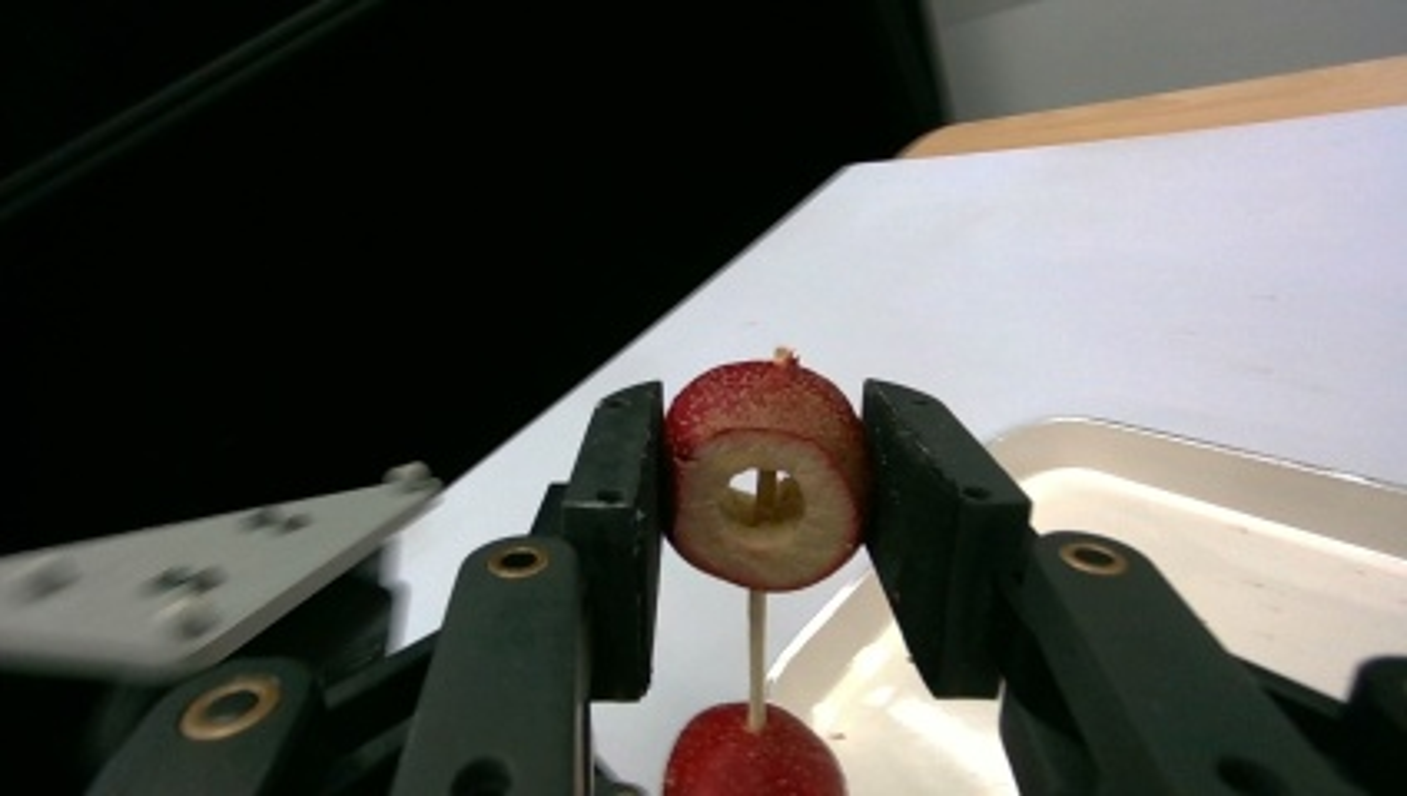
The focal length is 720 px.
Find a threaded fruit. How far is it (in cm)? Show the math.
Location: (754, 757)
Edge pixels: (671, 749), (831, 749)
Apparent size = 831 - 671 = 160 px
True size ~ 2.9 cm
Depth = focal length * true size / apparent size = 720 * 2.9 / 160 = 13.1 cm
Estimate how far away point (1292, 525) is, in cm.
19.0
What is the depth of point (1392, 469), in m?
0.192
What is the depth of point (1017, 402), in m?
0.285
